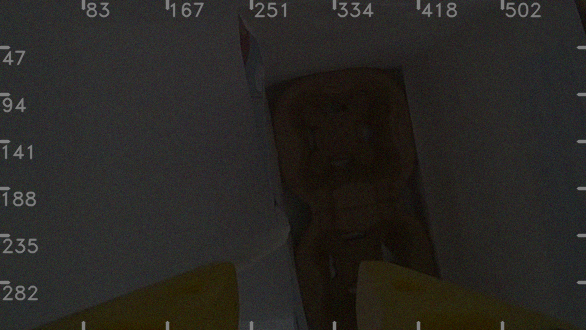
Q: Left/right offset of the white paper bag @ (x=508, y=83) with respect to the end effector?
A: 0.098 m to the right.
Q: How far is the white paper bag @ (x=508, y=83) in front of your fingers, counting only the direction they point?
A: 0.133 m.
